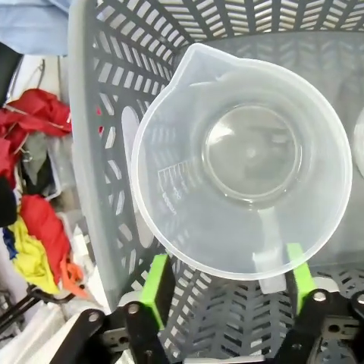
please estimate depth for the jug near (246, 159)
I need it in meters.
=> 0.199 m.
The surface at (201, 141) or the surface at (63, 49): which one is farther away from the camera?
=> The surface at (63, 49).
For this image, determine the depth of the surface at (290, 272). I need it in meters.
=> 0.112 m.
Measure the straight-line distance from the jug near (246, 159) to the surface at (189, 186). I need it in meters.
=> 0.051 m.
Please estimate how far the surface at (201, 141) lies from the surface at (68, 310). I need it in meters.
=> 1.751 m.
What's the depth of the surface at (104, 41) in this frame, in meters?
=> 0.129 m.
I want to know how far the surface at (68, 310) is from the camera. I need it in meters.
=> 1.536 m.
